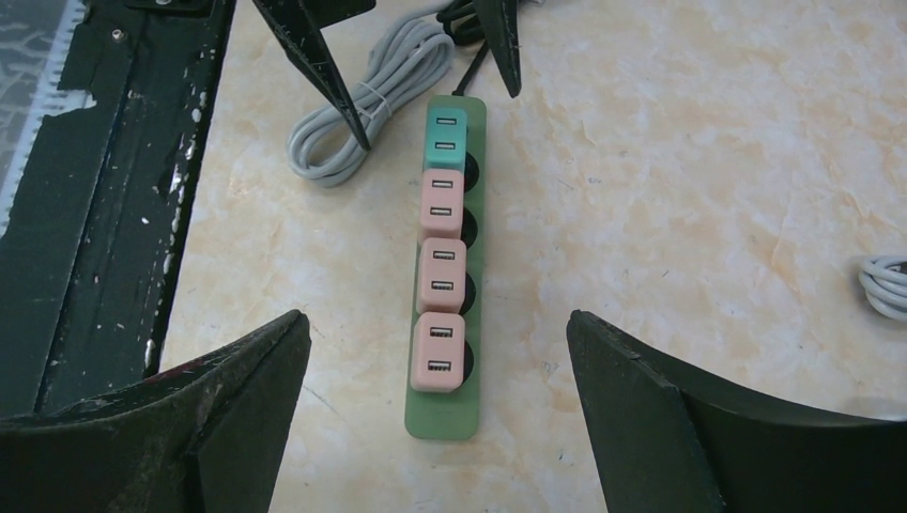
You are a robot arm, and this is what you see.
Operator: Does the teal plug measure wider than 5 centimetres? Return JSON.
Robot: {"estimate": false}
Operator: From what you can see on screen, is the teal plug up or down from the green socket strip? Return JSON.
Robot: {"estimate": "up"}
